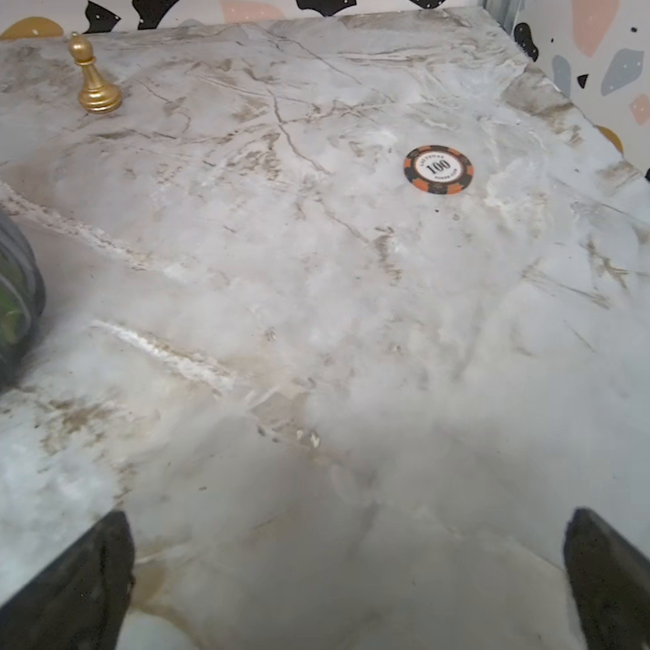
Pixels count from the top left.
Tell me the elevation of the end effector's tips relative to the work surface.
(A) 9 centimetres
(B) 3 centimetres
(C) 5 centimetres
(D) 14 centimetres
C

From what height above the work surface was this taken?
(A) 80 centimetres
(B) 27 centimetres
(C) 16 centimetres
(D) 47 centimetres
C

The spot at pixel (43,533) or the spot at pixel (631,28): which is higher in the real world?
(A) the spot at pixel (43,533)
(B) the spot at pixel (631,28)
B

